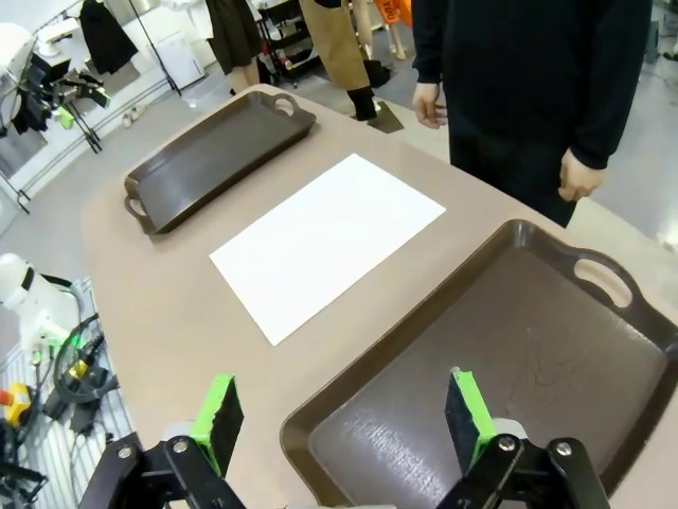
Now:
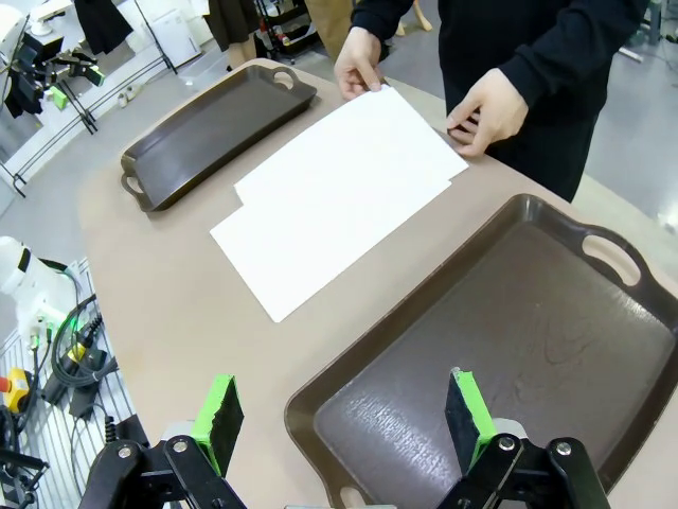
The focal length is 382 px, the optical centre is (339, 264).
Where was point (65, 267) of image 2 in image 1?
[69, 284]
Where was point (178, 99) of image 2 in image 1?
[182, 121]
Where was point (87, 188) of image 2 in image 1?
[91, 208]
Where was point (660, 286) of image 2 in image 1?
[651, 307]
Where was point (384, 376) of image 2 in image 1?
[377, 399]
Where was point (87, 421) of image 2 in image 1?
[87, 437]
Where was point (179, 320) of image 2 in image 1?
[179, 341]
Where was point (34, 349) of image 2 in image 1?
[36, 364]
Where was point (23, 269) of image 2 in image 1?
[26, 288]
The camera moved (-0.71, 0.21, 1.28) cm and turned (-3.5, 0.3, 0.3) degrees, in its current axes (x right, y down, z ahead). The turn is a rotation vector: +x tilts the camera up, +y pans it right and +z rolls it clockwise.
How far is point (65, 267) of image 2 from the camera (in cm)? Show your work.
Match in image 1: (69, 284)
Lens distortion: too large to triangulate
Estimated depth ≈ 83.6 cm
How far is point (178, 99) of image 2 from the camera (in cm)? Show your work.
Match in image 1: (182, 121)
Lens distortion: too large to triangulate
Estimated depth ≈ 310.9 cm
